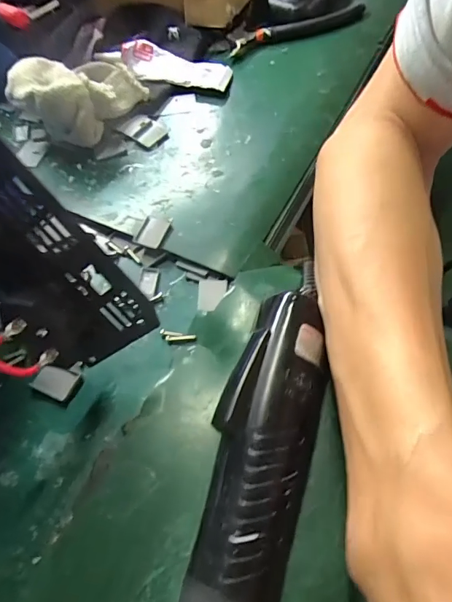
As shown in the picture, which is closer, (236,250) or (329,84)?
(236,250)

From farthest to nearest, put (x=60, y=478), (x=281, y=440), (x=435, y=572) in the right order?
(x=60, y=478), (x=281, y=440), (x=435, y=572)

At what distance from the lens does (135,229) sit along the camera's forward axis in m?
0.284

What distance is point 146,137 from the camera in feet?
1.102

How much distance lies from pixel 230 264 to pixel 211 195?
0.207 ft

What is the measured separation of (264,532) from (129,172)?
0.841ft

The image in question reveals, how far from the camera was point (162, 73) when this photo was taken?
364 mm

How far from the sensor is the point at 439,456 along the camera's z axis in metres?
0.130

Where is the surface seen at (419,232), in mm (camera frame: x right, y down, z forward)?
(90, -32, 198)

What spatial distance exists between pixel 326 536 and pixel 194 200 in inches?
8.61

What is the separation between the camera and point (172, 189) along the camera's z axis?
0.304 meters

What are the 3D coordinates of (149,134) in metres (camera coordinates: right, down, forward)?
(-0.060, -0.130, 0.337)

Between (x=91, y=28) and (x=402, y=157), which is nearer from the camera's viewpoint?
(x=402, y=157)

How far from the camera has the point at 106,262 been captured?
20.7cm

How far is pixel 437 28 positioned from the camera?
197 mm

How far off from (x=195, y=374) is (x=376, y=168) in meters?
0.145

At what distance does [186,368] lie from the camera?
24.1 centimetres

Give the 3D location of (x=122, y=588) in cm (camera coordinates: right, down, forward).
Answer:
(-4.6, 12.7, 18.5)

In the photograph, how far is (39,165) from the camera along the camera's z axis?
32.7 cm

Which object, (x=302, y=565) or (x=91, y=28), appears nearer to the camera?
(x=302, y=565)

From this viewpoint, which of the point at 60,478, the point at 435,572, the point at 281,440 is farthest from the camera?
the point at 60,478

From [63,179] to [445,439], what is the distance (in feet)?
0.974

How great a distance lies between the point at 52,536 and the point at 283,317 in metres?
0.151
